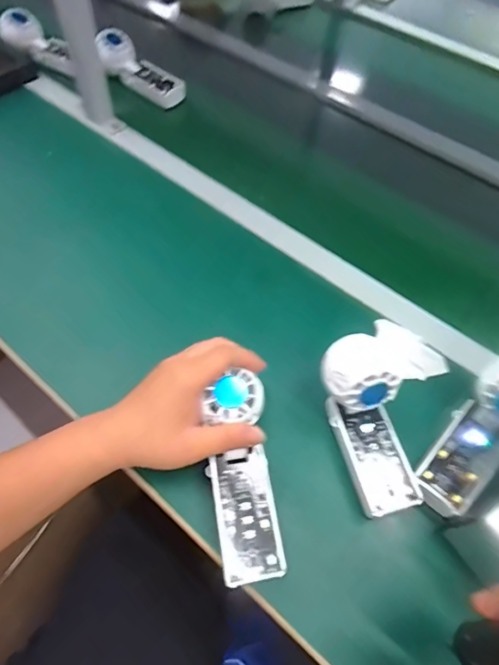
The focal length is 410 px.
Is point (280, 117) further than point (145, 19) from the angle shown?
Yes

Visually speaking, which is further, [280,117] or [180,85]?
[280,117]

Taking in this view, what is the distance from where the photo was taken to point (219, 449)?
336mm

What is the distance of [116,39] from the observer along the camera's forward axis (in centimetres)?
66.5

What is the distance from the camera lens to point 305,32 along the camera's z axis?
969mm

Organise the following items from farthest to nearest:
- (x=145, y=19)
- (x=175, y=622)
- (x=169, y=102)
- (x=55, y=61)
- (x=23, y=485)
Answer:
(x=145, y=19) → (x=55, y=61) → (x=169, y=102) → (x=175, y=622) → (x=23, y=485)

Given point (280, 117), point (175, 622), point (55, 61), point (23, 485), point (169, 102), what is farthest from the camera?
point (280, 117)

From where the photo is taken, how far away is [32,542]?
1.826ft

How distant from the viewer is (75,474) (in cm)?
34.3

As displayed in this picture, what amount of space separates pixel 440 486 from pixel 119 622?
48.6cm

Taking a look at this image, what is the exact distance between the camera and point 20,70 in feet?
2.10

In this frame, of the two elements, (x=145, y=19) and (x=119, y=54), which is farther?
(x=145, y=19)

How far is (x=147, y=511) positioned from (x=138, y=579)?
9.1 centimetres

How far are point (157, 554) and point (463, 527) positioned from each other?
44.0 centimetres

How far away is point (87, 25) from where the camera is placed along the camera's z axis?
0.52 meters

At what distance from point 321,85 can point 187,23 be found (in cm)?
37.7

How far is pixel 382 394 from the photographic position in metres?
0.34

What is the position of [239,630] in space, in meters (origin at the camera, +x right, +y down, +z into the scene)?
(-0.014, 0.402, 0.556)

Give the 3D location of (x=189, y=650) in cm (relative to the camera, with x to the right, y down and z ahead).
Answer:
(-8.0, 42.6, 55.2)

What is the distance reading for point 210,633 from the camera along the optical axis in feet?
1.83

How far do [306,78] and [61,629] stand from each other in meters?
1.23

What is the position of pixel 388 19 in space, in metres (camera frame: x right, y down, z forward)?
(0.321, -0.722, 0.952)

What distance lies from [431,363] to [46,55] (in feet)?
2.62
